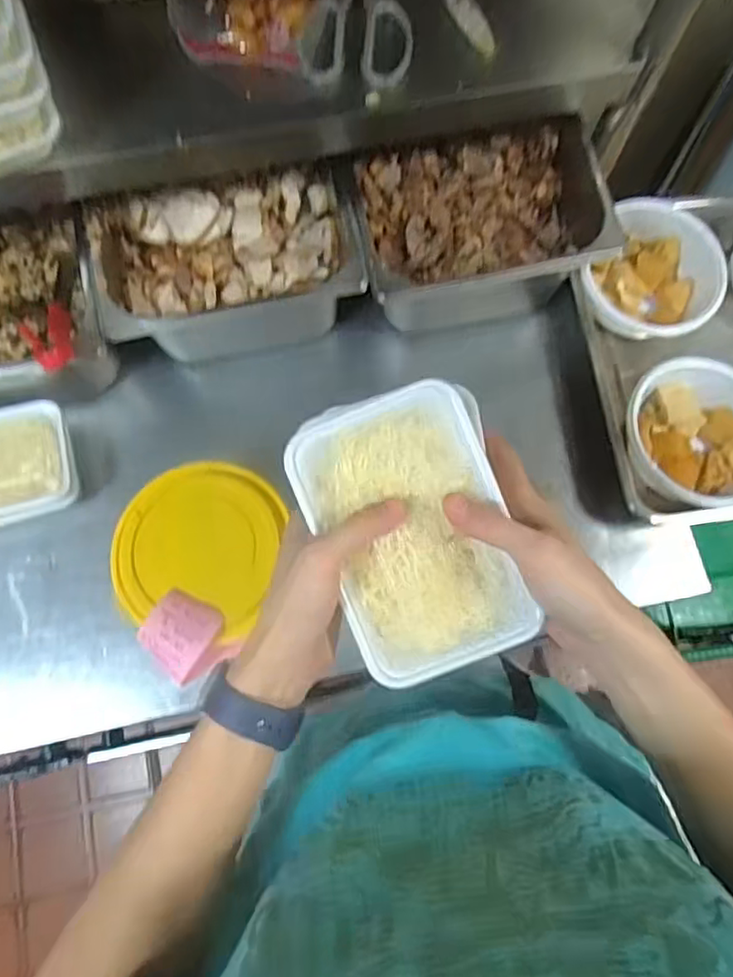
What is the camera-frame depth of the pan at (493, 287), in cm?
70.0
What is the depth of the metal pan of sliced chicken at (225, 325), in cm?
68.8
